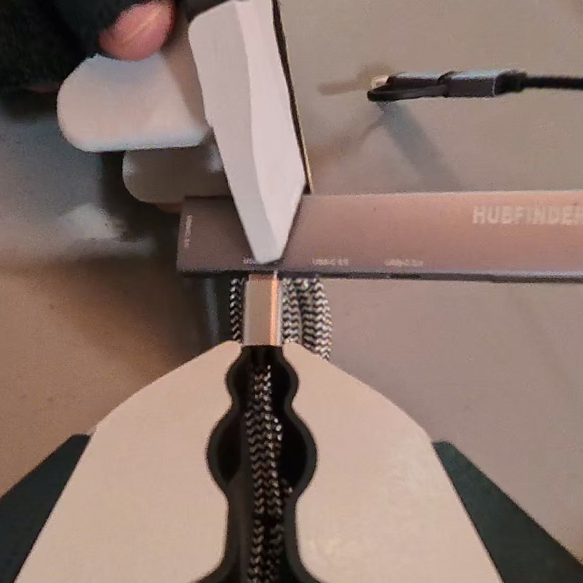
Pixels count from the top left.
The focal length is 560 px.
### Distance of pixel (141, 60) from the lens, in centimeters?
roughly 14.6 cm

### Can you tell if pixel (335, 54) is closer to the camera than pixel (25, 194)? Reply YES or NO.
NO

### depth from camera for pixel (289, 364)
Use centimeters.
roughly 11.6 cm

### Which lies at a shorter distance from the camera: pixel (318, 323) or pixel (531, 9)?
pixel (318, 323)

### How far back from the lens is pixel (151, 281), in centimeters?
roughly 18.0 cm

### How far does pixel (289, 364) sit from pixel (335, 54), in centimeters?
roughly 18.6 cm

